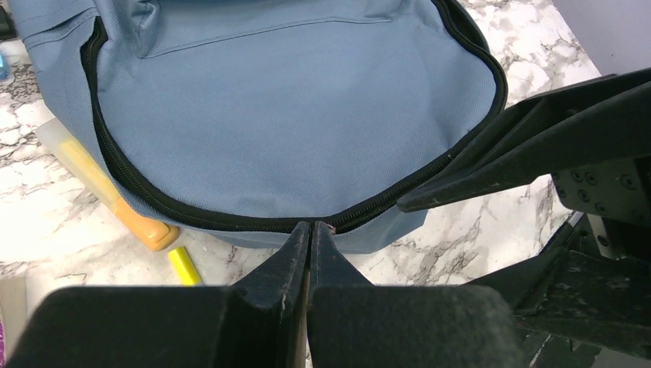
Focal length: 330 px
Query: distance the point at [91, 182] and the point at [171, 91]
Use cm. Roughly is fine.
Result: Taking depth into account, the point at [91, 182] and the point at [171, 91] are 9 cm apart.
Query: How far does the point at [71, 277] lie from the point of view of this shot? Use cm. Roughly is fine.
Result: From where the picture was taken, the point at [71, 277] is about 23 cm away.
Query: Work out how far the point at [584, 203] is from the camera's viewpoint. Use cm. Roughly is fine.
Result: In this image, the depth of the point at [584, 203] is roughly 15 cm.
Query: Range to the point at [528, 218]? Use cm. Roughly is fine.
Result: The range from the camera to the point at [528, 218] is 39 cm.
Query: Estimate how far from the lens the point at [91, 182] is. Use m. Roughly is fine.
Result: The camera sees the point at [91, 182] at a depth of 0.23 m.
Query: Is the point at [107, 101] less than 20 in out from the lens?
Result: yes
